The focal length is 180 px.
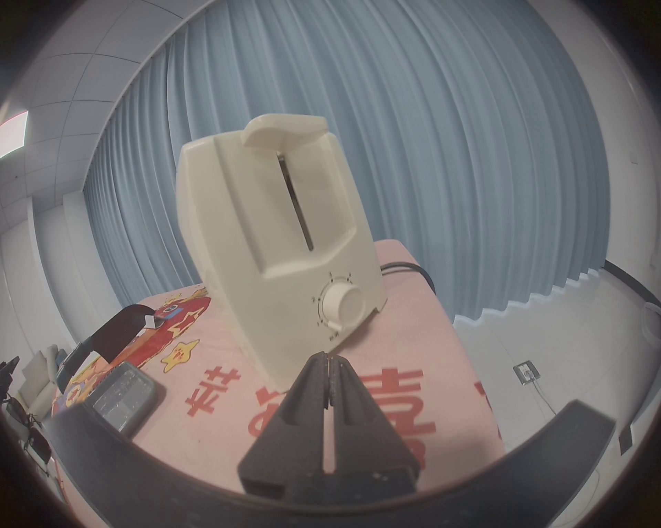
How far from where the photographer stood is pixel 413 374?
0.088 m

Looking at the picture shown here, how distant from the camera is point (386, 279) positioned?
8.18 inches

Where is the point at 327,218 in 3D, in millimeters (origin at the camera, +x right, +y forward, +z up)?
(-2, 121, 31)

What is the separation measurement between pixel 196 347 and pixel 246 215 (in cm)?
19.1

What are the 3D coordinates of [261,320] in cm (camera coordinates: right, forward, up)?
(-3.6, 8.8, -3.0)

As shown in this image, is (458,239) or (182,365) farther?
(458,239)

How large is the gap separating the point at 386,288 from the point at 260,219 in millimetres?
150

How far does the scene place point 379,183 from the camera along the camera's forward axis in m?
0.737

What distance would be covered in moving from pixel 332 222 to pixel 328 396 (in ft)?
0.340

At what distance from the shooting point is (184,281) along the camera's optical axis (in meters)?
1.183

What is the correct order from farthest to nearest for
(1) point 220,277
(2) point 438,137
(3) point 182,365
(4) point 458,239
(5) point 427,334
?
(4) point 458,239 > (2) point 438,137 > (3) point 182,365 > (5) point 427,334 > (1) point 220,277

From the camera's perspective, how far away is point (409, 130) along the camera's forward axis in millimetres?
600

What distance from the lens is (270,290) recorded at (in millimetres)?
90

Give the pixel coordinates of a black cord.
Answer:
(415, 267)

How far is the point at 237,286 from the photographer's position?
0.264 feet

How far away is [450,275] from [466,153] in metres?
0.611

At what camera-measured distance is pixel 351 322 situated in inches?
4.33

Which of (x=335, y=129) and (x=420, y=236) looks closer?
(x=335, y=129)
